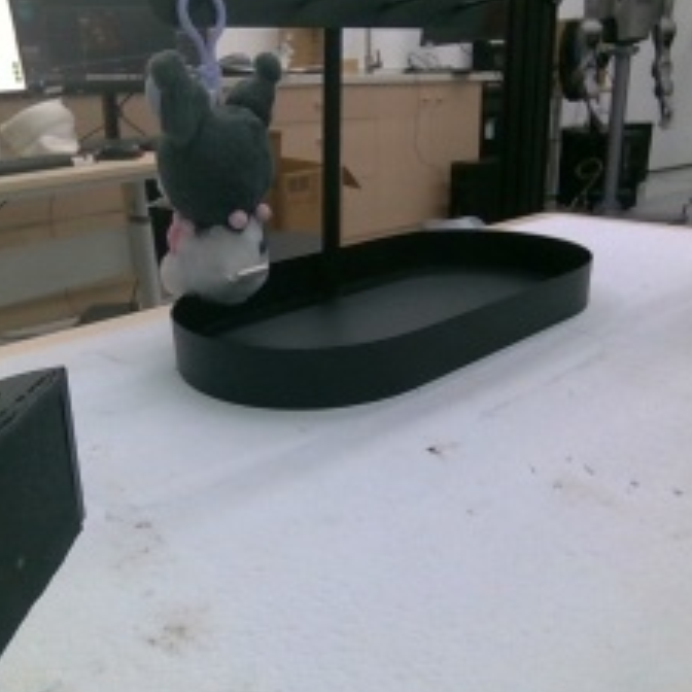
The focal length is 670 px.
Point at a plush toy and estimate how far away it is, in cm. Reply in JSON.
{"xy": [214, 149], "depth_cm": 33.0}
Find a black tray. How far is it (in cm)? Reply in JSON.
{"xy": [378, 313], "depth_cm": 43.3}
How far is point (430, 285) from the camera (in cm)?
48.8
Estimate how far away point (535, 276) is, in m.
0.50
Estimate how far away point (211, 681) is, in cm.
16.8
